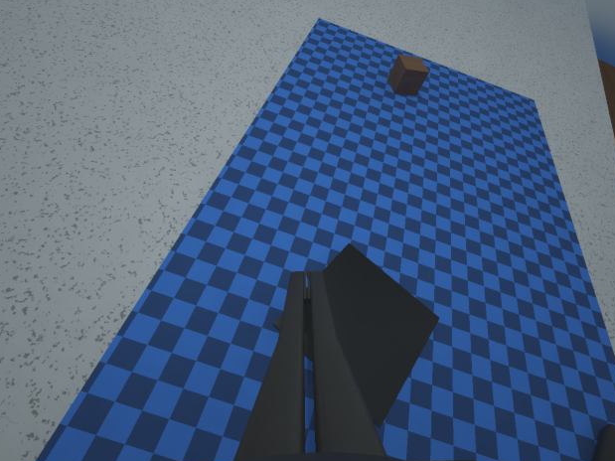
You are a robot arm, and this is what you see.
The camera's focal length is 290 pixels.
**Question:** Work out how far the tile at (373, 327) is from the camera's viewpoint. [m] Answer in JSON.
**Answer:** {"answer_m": 0.163}

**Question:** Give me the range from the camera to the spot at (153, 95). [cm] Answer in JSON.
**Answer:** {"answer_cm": 23.0}

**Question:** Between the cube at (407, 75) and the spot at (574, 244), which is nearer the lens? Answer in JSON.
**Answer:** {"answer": "spot at (574, 244)"}

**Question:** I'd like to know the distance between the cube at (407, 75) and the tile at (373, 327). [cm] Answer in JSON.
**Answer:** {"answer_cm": 25.3}

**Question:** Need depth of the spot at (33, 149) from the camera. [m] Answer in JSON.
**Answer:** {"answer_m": 0.183}

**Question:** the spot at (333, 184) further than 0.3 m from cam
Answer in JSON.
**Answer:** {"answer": false}

